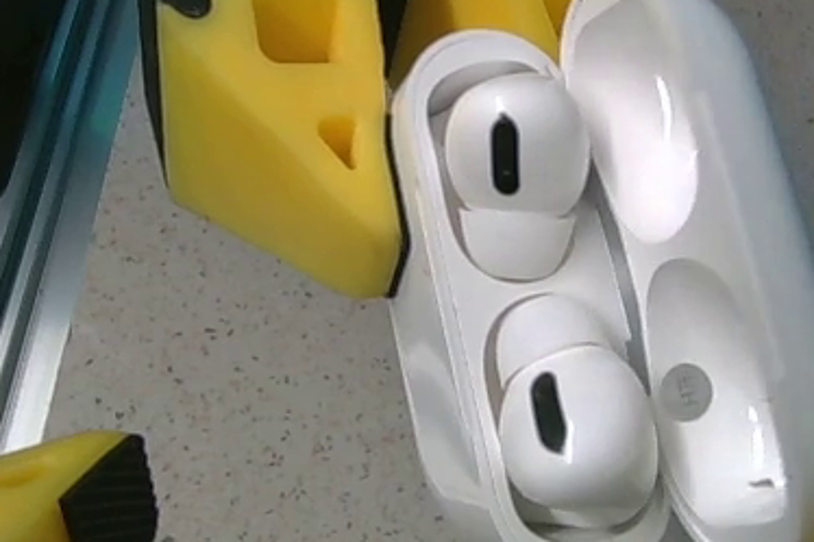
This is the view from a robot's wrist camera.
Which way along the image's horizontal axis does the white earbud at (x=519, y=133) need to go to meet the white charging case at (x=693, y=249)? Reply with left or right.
right

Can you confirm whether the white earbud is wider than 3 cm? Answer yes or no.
No.

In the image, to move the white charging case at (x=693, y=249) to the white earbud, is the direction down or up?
up

